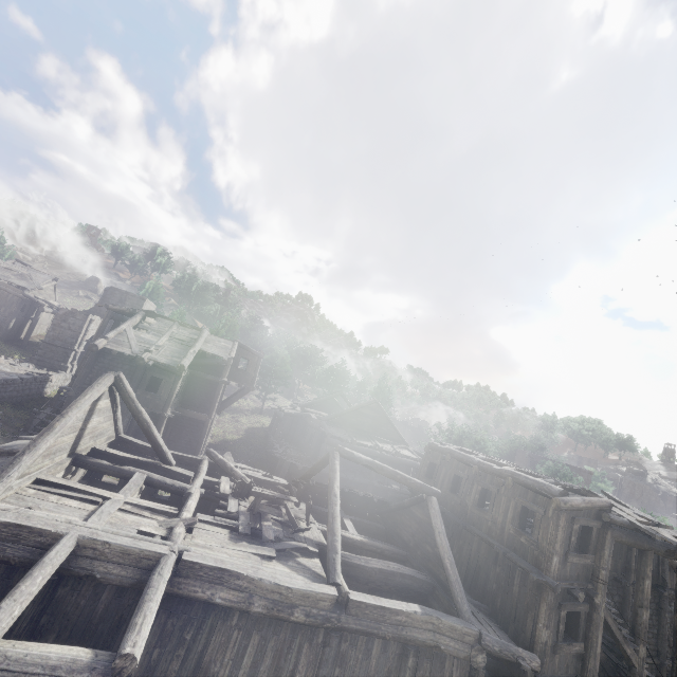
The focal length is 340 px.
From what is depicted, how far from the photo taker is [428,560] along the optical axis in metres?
13.3

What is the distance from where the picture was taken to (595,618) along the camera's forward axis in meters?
11.8

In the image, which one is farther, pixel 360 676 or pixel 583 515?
pixel 583 515

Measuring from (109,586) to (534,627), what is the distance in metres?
13.2

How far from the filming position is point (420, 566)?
530 inches

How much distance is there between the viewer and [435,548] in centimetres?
1325

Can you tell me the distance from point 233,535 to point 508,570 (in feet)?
34.1

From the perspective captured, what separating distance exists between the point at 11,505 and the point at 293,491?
11032 millimetres

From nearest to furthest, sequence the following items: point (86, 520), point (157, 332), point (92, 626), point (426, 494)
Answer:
point (92, 626), point (86, 520), point (426, 494), point (157, 332)

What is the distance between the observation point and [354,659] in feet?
30.2

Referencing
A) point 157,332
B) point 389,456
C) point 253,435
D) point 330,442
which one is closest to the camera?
point 157,332

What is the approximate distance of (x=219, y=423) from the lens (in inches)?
1396

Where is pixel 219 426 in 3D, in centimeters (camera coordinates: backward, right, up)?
(-3444, -1211, -899)

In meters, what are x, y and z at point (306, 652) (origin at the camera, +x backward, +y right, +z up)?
(-8.92, -0.85, -8.27)

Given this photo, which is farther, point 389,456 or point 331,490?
point 389,456

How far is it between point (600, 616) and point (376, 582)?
788 centimetres

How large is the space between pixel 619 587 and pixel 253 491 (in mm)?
16776

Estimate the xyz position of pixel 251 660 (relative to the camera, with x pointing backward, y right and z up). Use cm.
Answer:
(-856, -221, -815)

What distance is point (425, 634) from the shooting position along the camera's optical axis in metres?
9.76

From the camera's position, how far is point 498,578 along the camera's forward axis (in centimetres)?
1329

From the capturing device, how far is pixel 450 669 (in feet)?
32.3

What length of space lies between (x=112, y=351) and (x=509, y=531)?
2225 centimetres
